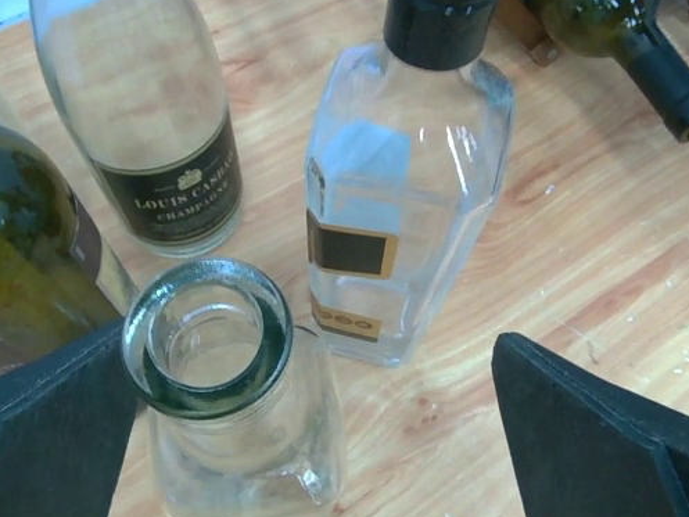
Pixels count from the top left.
<question>What's the as-the-crow-flies distance from the point at <663, 86> to the point at <25, 182>?
A. 0.678 metres B. 0.346 metres</question>
<answer>B</answer>
<question>What's the as-the-crow-flies distance from the point at <424, 207> to the point at <411, 398>?
A. 0.109 metres B. 0.185 metres</question>
<answer>B</answer>
<question>What's the as-the-crow-flies distance from the point at <348, 294> to the point at <13, 383>?
A. 0.638 metres B. 0.100 metres C. 0.344 metres D. 0.186 metres</question>
<answer>D</answer>
<question>Depth of the point at <13, 383> from the viewer?
A. 0.069 metres B. 0.140 metres C. 0.199 metres D. 0.098 metres</question>
<answer>D</answer>
<question>Would you say the point at <92, 57> or the point at <411, 398> is farther from the camera?
A. the point at <92, 57> B. the point at <411, 398></question>
<answer>B</answer>
